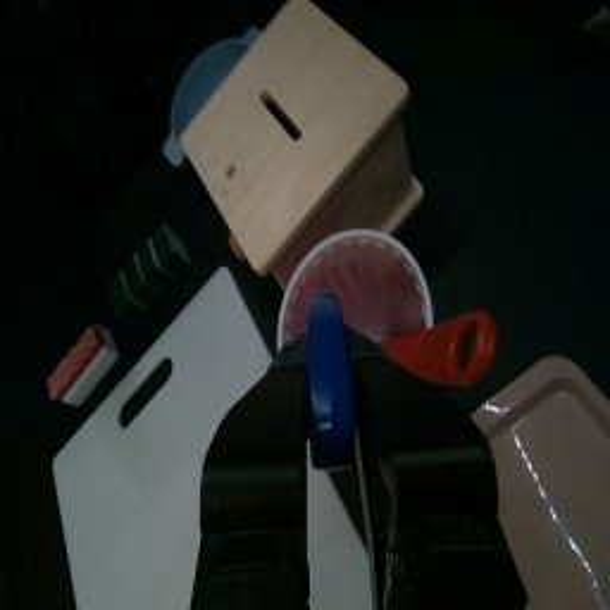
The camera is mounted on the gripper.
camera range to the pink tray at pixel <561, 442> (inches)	10.4
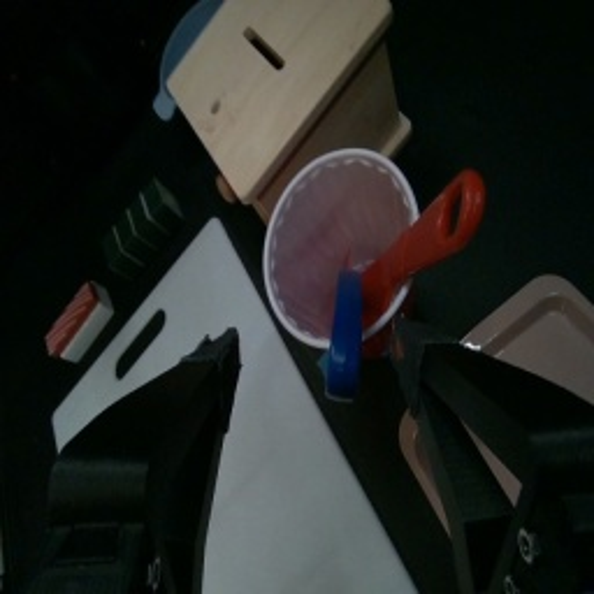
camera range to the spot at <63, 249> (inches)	21.3
